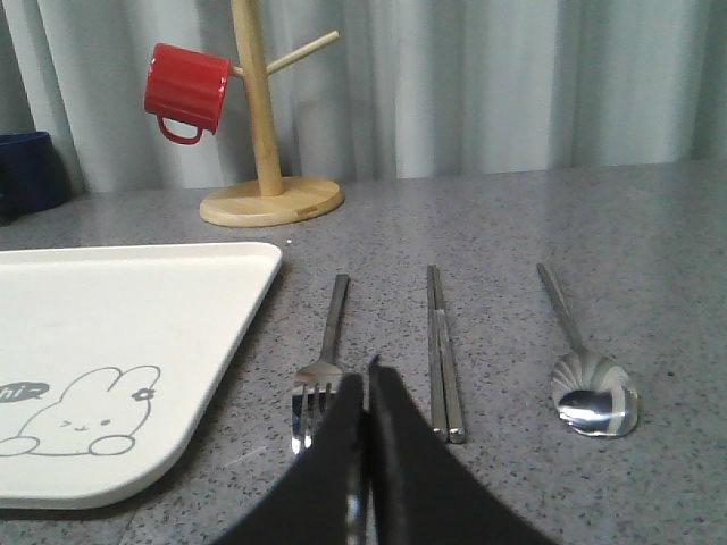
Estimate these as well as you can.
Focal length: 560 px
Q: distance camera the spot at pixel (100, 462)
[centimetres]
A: Roughly 24.5 centimetres
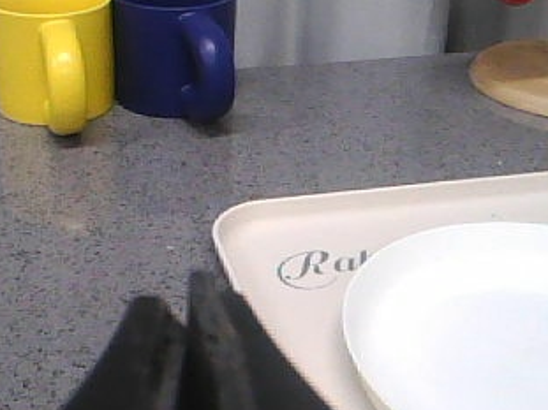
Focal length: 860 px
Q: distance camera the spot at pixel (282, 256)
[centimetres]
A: Roughly 45.5 centimetres
